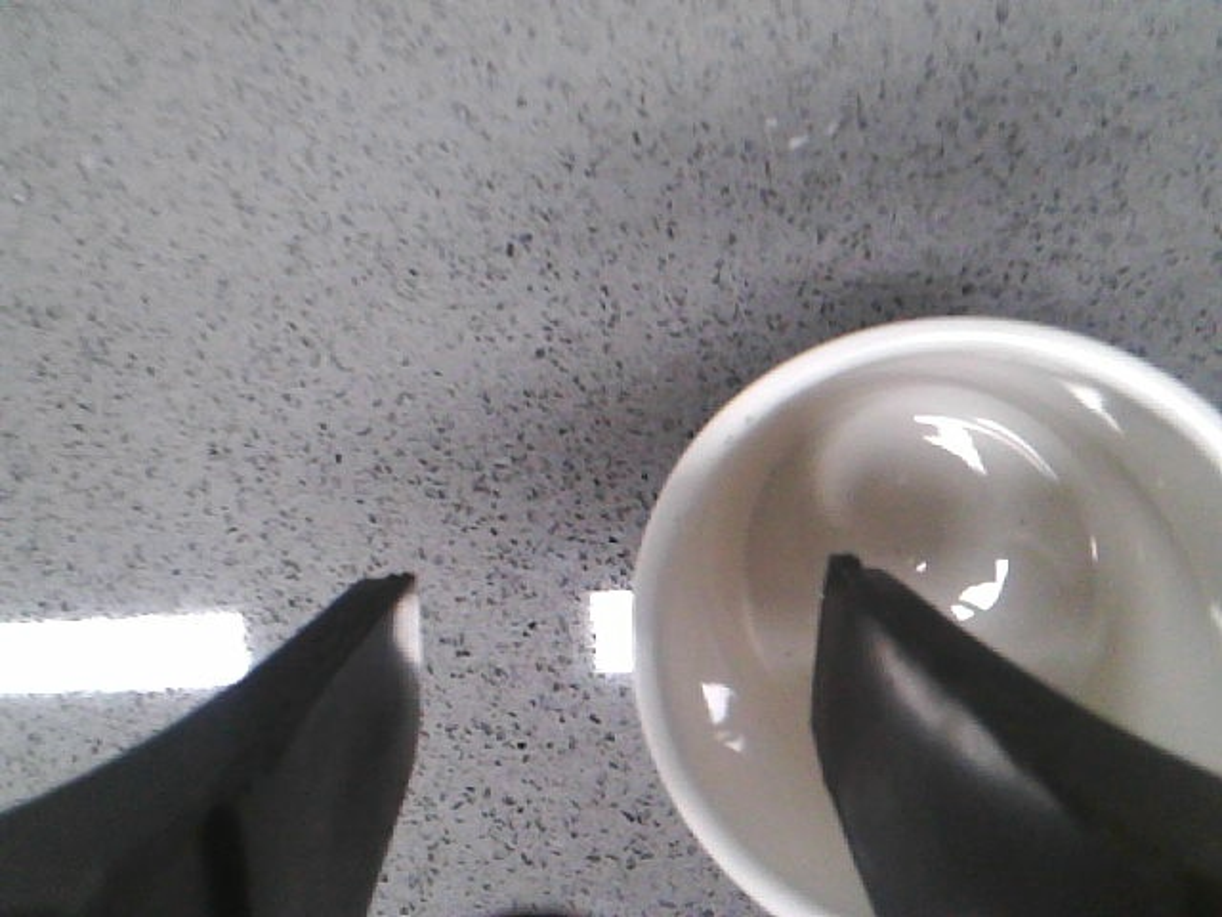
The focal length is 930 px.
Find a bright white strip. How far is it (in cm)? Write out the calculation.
Pixel: (188, 648)
Endpoints: (122, 617), (126, 690)
Apparent span = sqrt((126 - 122)^2 + (690 - 617)^2) = 73 px
Physical span ≈ 2.0 cm
Depth = focal length * physical span / apparent span = 930 * 2.0 / 73 = 25.5 cm
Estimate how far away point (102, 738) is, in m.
0.269
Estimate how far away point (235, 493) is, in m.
0.260
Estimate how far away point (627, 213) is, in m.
0.236
